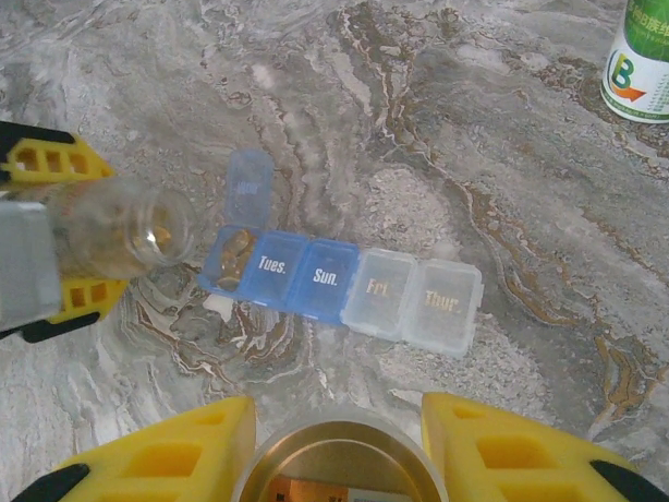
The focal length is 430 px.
<question>closer to camera: the round white cap near (337, 473) or the green cap near (649, 52)?</question>
<answer>The round white cap.</answer>
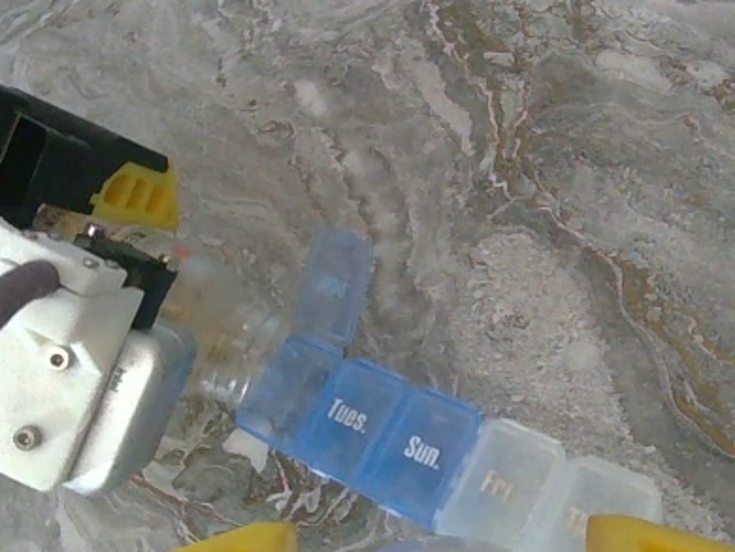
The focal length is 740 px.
<question>closer to camera: the spot at (353, 44) or the spot at (291, 432)?</question>
<answer>The spot at (291, 432).</answer>
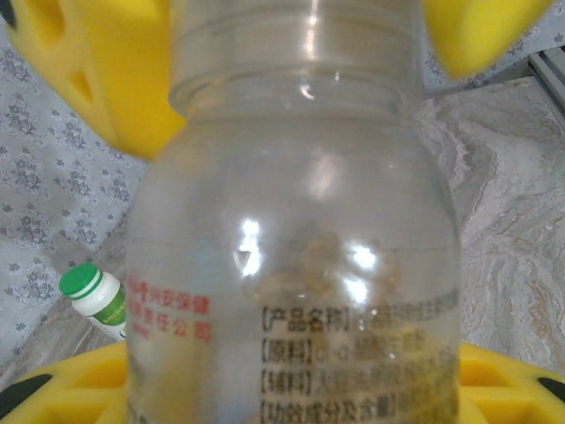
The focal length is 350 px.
<question>closer to camera: the printed label near (344, 362) or the spot at (533, 312)?</question>
<answer>The printed label near (344, 362).</answer>
